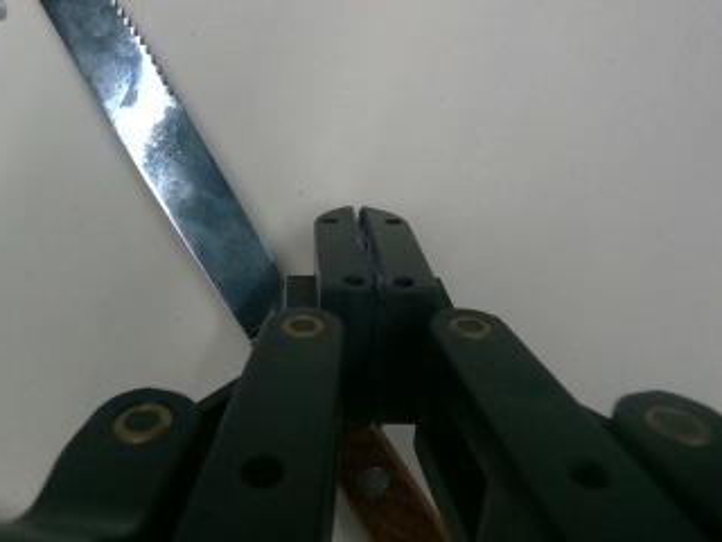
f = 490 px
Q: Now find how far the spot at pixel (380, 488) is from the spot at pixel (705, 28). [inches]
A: Approximately 5.2 in
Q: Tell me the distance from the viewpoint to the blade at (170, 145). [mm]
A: Approximately 104 mm
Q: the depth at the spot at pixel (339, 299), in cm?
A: Approximately 7.9 cm
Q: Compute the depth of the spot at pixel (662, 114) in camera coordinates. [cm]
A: Approximately 12.3 cm
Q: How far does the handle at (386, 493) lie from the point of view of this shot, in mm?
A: Approximately 91 mm
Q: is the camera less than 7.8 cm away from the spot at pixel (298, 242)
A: No
